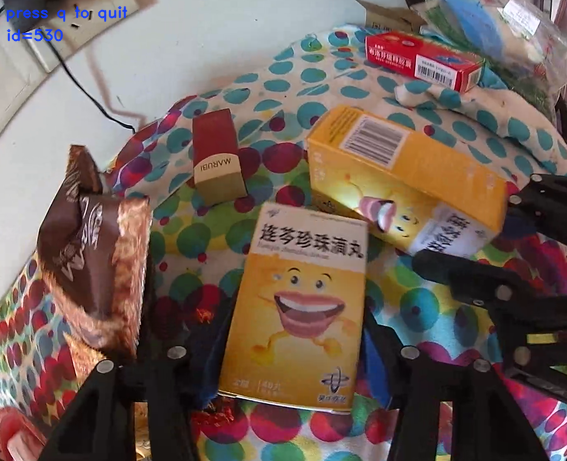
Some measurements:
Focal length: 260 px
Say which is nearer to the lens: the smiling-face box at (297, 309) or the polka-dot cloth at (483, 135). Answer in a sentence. In the comparison between the smiling-face box at (297, 309) and the polka-dot cloth at (483, 135), the closer to the camera is the smiling-face box.
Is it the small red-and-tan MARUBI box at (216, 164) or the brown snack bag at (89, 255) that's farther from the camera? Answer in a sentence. Comparing the brown snack bag at (89, 255) and the small red-and-tan MARUBI box at (216, 164), the more distant object is the small red-and-tan MARUBI box.
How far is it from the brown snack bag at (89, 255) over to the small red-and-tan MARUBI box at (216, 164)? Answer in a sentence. Taking depth into account, the brown snack bag at (89, 255) and the small red-and-tan MARUBI box at (216, 164) are 0.086 m apart.
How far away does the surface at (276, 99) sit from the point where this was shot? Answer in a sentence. Relative to the camera, the surface at (276, 99) sits at a depth of 0.196 m.
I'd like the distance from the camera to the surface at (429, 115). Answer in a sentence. The range from the camera to the surface at (429, 115) is 0.174 m.
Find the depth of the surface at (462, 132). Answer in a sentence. The picture puts the surface at (462, 132) at a depth of 0.164 m.
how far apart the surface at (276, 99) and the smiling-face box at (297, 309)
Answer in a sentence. The Euclidean distance from the surface at (276, 99) to the smiling-face box at (297, 309) measures 0.174 m.
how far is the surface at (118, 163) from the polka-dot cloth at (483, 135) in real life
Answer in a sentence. Taking depth into account, the polka-dot cloth at (483, 135) and the surface at (118, 163) are 0.330 m apart.
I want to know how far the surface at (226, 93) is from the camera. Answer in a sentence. Measured from the camera, the surface at (226, 93) is 0.205 m away.
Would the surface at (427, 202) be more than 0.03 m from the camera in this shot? yes
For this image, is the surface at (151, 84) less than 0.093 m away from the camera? no
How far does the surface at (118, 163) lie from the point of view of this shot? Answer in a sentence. Looking through the camera, the surface at (118, 163) is about 0.195 m away.
